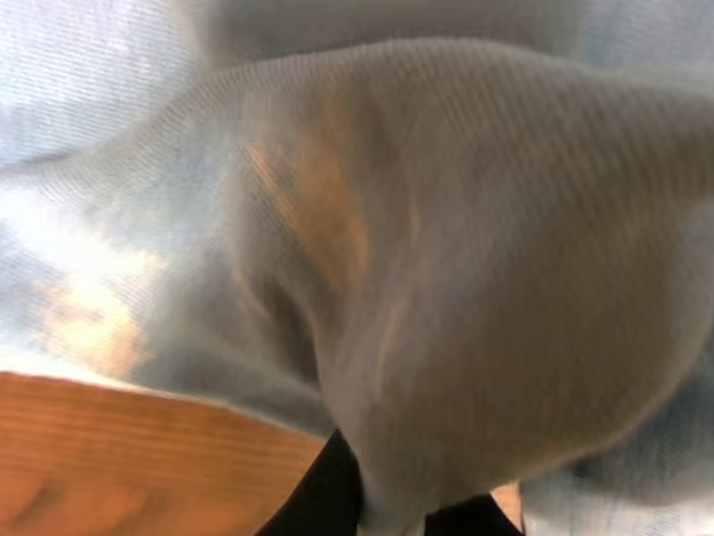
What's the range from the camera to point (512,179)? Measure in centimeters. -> 7.6 cm.
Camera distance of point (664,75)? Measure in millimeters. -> I'd say 75 mm.
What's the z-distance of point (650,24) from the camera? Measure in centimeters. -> Roughly 7.2 cm from the viewpoint.
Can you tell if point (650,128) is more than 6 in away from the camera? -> No.
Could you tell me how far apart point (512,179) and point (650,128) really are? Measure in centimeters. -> ~2.2 cm
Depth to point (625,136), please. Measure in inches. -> 2.8 in.
